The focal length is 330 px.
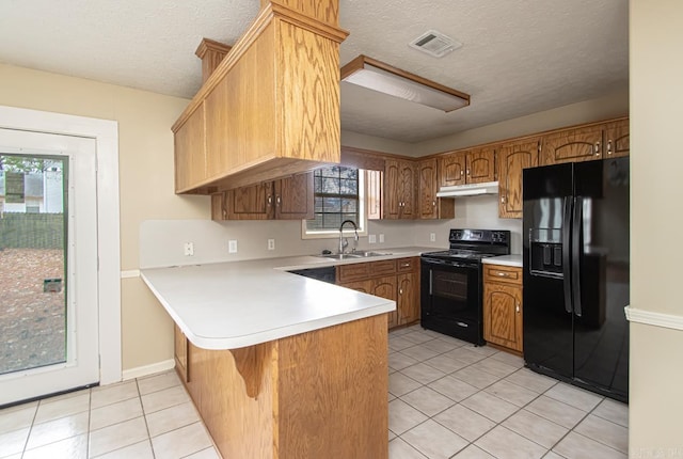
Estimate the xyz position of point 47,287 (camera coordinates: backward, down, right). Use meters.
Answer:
(-2.51, 0.45, -2.27)

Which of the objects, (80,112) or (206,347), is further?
(80,112)

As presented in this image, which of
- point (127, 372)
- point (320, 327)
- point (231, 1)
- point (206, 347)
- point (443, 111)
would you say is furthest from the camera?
point (443, 111)

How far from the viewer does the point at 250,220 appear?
3.24m

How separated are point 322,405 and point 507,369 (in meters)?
2.22

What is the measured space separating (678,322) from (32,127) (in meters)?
4.04

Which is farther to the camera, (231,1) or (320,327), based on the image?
(231,1)

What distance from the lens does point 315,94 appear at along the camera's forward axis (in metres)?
1.35

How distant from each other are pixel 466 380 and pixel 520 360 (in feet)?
2.50

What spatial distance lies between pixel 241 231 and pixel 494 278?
260 centimetres

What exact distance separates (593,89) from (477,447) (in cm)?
307

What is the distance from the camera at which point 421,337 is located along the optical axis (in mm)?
3660

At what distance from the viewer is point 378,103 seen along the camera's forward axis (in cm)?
321

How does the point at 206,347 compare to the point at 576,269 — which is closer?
the point at 206,347

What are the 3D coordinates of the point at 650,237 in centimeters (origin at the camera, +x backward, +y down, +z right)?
(-151, 4, 143)

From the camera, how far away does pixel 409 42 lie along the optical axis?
6.90 ft

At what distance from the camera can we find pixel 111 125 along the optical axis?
267cm

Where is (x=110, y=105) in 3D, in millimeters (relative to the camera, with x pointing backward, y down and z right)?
(-2666, -1018, -1892)

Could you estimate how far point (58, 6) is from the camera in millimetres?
1723

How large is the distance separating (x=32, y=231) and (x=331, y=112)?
2.58 metres

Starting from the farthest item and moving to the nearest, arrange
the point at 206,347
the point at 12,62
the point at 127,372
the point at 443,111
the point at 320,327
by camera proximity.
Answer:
the point at 443,111
the point at 127,372
the point at 12,62
the point at 320,327
the point at 206,347

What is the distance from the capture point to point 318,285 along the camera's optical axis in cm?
202

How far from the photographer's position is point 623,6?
1.77 metres
